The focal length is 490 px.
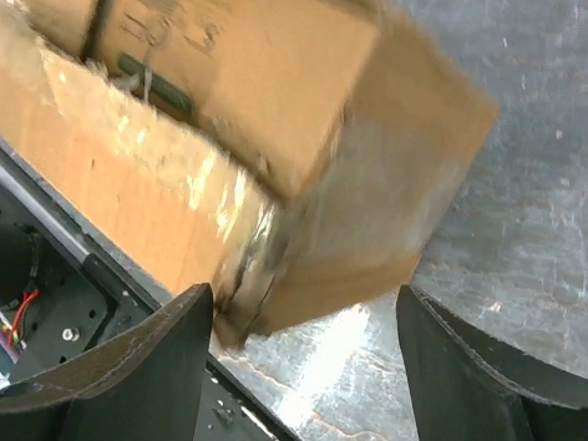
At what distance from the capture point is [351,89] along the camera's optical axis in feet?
0.439

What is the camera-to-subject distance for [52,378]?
82 mm

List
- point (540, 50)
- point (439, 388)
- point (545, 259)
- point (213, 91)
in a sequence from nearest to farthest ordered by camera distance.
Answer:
point (439, 388) < point (213, 91) < point (545, 259) < point (540, 50)

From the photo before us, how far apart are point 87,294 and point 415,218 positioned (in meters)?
0.244

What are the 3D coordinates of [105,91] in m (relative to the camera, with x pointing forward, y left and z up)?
(0.174, 0.067, 0.045)

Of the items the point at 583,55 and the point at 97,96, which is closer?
the point at 97,96

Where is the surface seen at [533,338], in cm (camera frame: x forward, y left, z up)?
(23.6, -11.9, -5.9)

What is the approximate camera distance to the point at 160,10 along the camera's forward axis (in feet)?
0.642

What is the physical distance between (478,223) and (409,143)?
10.6cm

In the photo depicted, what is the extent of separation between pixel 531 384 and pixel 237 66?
128 millimetres

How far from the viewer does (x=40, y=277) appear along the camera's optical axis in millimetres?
371

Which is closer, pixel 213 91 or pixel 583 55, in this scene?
pixel 213 91

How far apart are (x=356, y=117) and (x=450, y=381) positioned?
0.078 meters

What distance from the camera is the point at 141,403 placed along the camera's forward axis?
89 millimetres

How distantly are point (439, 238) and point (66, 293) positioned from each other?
0.872 ft

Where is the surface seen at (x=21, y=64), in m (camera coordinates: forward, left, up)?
(0.203, 0.111, 0.064)

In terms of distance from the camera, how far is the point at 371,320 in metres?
0.271

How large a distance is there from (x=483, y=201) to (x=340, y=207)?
13.3 cm

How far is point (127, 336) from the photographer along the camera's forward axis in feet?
0.338

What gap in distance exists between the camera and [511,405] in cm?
6.6

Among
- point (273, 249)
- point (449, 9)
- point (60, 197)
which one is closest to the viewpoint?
point (273, 249)

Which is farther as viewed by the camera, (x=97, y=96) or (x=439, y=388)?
(x=97, y=96)

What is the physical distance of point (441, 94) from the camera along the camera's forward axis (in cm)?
17.5
